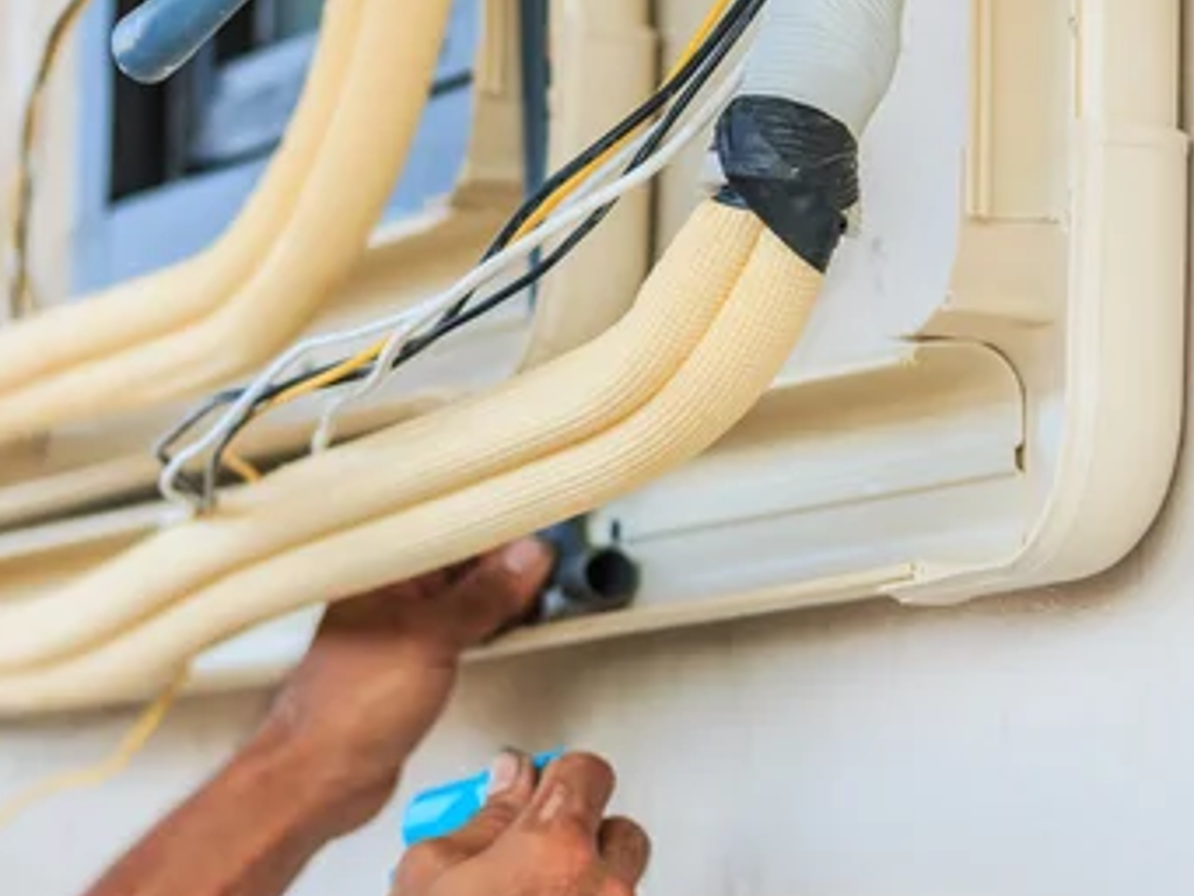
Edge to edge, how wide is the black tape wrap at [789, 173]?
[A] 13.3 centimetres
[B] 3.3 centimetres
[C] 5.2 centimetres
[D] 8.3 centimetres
C
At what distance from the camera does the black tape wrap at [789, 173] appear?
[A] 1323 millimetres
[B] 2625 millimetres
A
